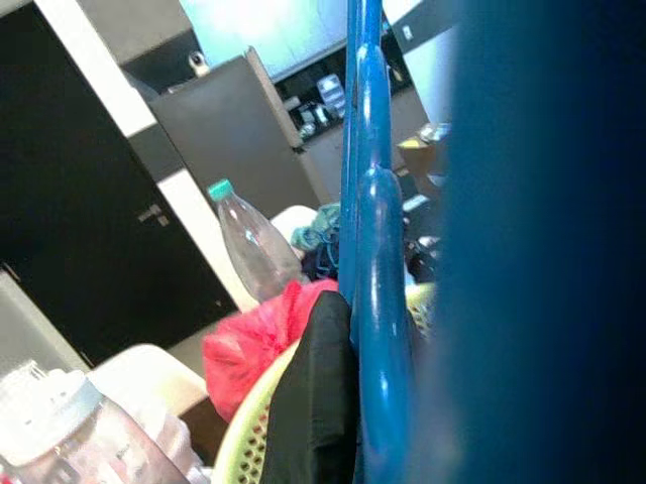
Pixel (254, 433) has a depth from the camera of 31.4 centimetres.
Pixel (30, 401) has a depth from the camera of 27.3 centimetres.
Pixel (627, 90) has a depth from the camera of 4.6 centimetres.
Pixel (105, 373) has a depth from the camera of 71.4 centimetres.
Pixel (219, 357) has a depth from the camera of 43.0 centimetres.
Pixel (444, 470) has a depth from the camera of 5.3 centimetres.
